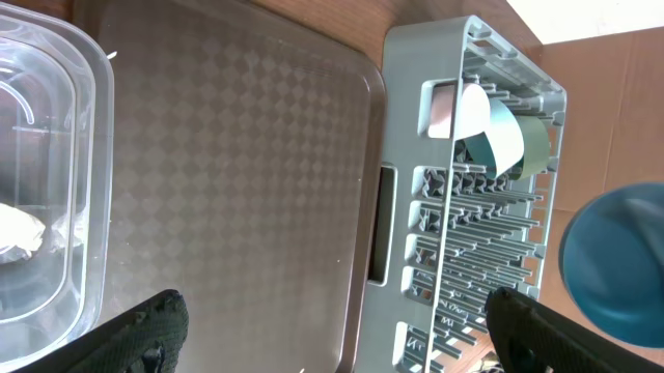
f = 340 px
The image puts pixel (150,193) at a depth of 24.7 cm.
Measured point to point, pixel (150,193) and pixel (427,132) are 28.6 cm apart.
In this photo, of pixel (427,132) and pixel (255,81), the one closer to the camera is pixel (255,81).
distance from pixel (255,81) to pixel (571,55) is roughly 84.6 cm
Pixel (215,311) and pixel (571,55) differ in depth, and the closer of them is pixel (215,311).
